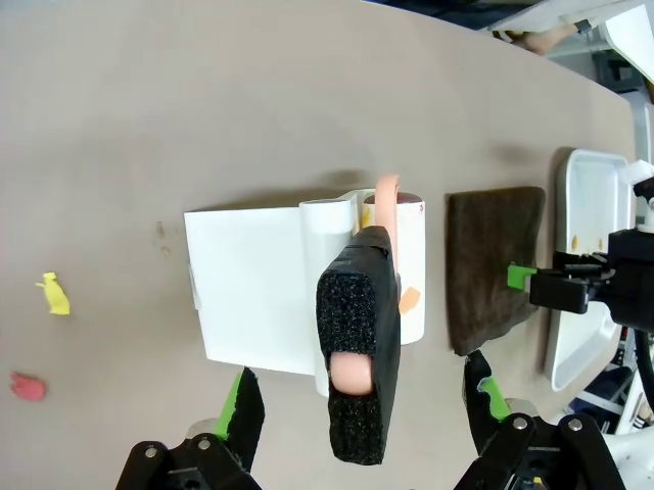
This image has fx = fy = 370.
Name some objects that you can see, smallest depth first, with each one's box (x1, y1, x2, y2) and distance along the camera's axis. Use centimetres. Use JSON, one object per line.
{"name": "black eraser", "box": [317, 227, 401, 465], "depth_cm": 11.9}
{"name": "yellow toy figurine", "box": [36, 272, 71, 315], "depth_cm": 19.4}
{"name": "brown cloth", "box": [447, 187, 545, 355], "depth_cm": 35.1}
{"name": "white tray", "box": [546, 149, 632, 391], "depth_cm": 49.7}

